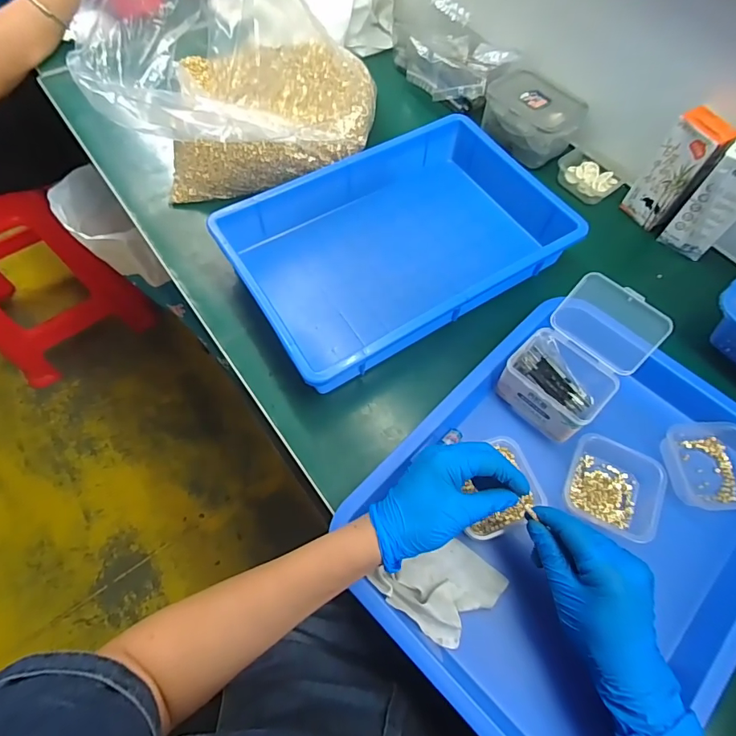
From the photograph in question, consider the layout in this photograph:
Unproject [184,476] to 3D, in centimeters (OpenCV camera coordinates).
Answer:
(-50.1, 29.7, 122.9)

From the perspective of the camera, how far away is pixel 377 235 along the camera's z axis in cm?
57.9

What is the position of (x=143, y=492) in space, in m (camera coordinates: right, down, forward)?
(-0.599, 0.331, 1.202)

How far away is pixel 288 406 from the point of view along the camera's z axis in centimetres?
47.1

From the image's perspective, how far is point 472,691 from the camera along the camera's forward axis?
36.5 cm

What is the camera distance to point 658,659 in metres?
0.317

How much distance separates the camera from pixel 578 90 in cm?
64.6

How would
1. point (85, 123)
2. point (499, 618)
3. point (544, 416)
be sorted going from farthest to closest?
point (85, 123) > point (544, 416) > point (499, 618)

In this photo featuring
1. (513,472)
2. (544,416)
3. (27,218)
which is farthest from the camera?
(27,218)

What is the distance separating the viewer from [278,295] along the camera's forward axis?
528 millimetres

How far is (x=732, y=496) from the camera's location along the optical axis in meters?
0.433

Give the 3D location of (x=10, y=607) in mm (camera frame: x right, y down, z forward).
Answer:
(-869, 582, 1095)

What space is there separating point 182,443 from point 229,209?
93.4cm

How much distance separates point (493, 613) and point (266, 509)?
3.044 ft

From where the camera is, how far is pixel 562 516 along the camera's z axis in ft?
1.122

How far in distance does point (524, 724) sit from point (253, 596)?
0.782ft

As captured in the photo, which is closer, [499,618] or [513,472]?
[513,472]

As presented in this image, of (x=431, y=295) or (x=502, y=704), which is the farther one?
(x=431, y=295)

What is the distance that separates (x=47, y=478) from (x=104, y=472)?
15.3cm

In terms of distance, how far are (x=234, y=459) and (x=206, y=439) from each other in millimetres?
105

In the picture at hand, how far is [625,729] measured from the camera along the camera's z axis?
0.985 feet

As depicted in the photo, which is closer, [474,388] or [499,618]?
[499,618]

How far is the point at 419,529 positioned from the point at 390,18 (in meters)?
0.850
